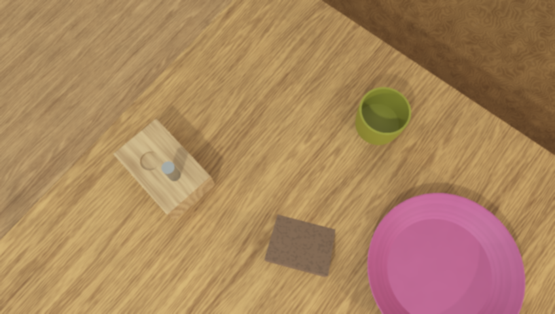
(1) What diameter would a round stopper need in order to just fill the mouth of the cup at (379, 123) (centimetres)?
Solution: 5.8
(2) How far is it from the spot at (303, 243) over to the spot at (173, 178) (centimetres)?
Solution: 16.7
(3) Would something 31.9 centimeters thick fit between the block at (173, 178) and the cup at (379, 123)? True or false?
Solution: false
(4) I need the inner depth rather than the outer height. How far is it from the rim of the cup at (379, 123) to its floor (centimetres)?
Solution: 4.1
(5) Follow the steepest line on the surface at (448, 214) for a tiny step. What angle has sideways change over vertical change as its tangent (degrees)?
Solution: 53
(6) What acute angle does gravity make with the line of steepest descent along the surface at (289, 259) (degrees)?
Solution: 58
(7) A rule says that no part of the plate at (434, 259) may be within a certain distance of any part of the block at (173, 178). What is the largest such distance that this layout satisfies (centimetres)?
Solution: 20.0
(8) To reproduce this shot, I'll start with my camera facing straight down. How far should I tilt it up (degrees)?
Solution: 17
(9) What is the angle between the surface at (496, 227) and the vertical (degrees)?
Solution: 49
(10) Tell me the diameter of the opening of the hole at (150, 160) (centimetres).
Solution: 2.3
